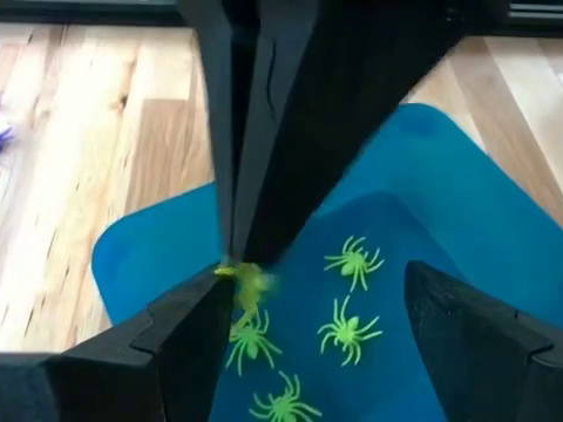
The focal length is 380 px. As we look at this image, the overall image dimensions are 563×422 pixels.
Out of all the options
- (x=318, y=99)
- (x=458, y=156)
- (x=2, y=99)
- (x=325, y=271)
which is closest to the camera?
(x=318, y=99)

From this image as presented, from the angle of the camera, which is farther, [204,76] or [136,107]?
[136,107]

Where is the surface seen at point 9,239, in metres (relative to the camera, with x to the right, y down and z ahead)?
(-0.158, 0.017, 0.221)

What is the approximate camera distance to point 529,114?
11.88 inches

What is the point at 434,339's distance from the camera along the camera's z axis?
0.087m

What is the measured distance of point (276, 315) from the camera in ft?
0.673

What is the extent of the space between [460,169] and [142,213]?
0.159 metres

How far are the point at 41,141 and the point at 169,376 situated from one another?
257 millimetres

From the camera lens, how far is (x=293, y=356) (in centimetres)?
19.4

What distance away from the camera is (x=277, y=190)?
83 mm

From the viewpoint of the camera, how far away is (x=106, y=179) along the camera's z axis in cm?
24.7

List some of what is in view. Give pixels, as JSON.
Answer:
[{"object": "blurred yellow-green spider", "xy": [248, 281]}]

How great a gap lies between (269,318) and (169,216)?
7.8 centimetres

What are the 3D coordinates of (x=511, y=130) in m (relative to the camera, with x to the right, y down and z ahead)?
(0.180, -0.063, 0.291)

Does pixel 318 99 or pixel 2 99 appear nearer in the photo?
pixel 318 99

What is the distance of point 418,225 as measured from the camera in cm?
23.8

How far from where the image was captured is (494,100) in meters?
0.308

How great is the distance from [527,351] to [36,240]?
24.4cm
